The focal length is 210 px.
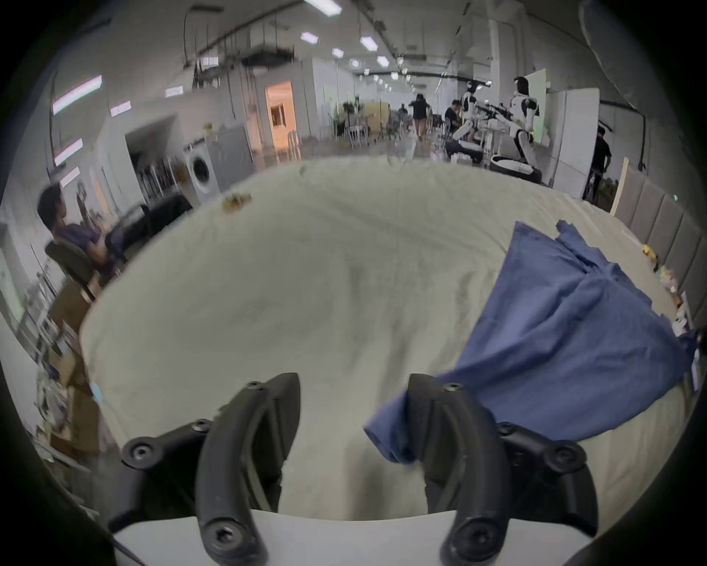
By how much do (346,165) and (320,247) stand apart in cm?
44.6

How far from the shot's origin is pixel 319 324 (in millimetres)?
166

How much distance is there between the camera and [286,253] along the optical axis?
24.4 cm

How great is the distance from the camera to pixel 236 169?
1.820 metres

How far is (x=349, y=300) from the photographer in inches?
7.14

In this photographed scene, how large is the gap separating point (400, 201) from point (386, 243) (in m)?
0.135

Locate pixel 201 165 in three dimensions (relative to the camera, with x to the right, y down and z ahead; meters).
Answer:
(-1.612, -1.255, 1.594)

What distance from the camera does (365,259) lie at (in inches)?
8.67

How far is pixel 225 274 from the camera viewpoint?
8.94 inches

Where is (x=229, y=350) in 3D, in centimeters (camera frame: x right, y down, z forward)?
(-10.6, 5.7, 15.2)

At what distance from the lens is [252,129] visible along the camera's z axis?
5.070 metres

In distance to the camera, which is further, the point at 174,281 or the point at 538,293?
the point at 174,281

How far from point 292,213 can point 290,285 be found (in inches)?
7.10

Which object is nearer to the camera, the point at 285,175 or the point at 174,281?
the point at 174,281

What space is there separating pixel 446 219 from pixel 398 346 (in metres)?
0.214

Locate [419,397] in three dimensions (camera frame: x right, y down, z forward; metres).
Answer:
(0.031, 0.053, 0.086)

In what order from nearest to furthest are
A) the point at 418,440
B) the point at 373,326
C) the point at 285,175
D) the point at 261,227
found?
1. the point at 418,440
2. the point at 373,326
3. the point at 261,227
4. the point at 285,175

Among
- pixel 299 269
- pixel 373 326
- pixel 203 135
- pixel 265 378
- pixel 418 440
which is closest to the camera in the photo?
pixel 418 440

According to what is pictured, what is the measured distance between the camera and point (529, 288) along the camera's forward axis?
169mm

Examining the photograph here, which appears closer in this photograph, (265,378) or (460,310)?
(265,378)

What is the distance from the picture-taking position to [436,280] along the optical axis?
7.44 inches

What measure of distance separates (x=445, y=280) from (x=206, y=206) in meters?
0.617

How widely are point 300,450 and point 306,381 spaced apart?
1.87 inches
